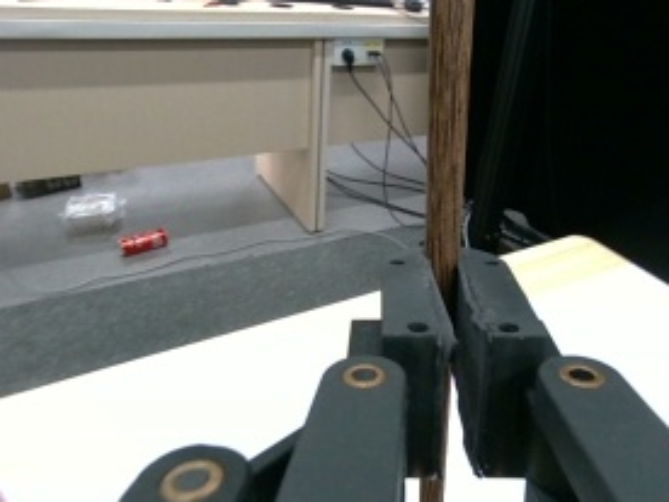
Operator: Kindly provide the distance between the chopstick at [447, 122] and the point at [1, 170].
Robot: 1597 mm.
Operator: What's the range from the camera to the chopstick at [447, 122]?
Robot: 98 mm.
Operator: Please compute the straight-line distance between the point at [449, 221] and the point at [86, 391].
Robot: 416 mm.
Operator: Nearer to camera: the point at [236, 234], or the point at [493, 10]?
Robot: The point at [493, 10].
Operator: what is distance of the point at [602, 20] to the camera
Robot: 1234 mm.
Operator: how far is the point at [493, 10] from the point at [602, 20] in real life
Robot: 303 mm.
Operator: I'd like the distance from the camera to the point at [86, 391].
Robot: 438 mm.
